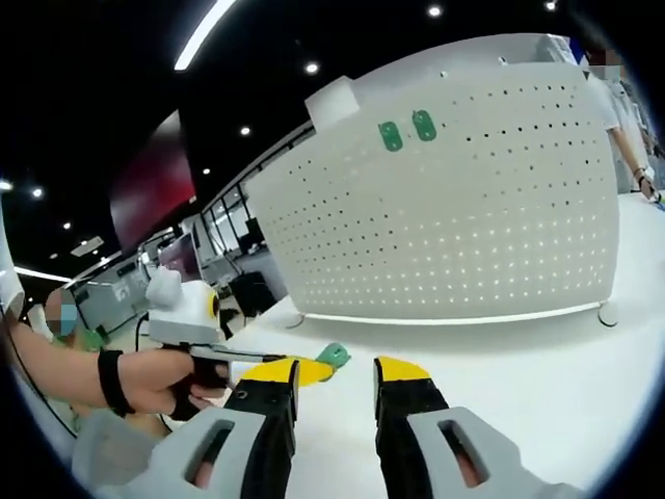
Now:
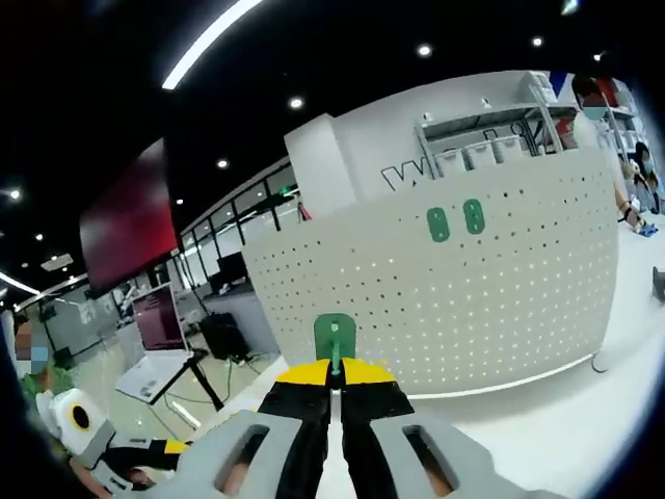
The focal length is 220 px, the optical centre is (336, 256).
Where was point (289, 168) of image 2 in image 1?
[313, 131]
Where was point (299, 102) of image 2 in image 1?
[315, 67]
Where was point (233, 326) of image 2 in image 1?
[261, 283]
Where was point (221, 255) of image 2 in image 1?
[251, 217]
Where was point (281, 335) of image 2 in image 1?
[279, 260]
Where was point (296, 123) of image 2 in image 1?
[315, 87]
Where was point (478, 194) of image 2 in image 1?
[426, 105]
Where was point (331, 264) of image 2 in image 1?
[310, 184]
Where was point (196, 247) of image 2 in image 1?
[227, 215]
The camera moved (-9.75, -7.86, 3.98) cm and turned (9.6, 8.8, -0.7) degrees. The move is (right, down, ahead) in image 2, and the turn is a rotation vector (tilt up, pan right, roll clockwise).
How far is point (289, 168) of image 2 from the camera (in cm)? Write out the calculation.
Same point in image 1: (313, 131)
Lens distortion: too large to triangulate
Depth ≈ 353.3 cm
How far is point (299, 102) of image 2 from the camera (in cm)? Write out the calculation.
Same point in image 1: (315, 67)
Lens distortion: too large to triangulate
Depth ≈ 200.1 cm
